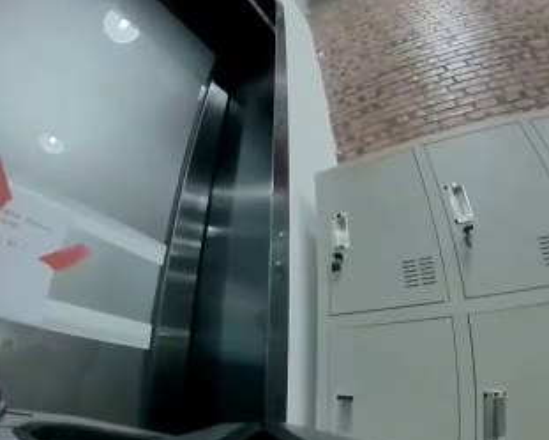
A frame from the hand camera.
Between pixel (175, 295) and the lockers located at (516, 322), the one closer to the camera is the lockers located at (516, 322).
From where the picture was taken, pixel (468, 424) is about 31 centimeters away.
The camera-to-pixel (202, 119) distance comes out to 84 centimeters.
